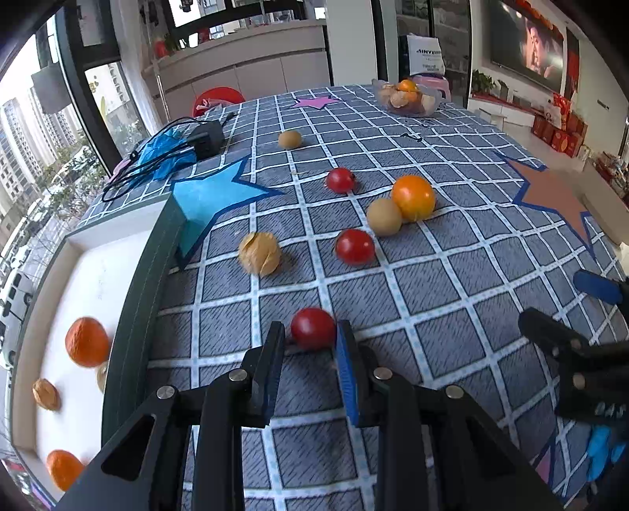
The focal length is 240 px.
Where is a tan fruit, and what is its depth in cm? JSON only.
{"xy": [384, 216], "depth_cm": 15.3}
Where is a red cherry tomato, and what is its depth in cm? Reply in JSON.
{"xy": [313, 333], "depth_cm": 11.3}
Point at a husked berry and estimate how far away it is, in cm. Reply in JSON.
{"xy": [260, 253], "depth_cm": 14.4}
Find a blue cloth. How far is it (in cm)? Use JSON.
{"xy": [184, 159], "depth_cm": 28.0}
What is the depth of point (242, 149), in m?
0.29
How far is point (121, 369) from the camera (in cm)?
10.0
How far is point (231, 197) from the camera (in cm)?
21.9
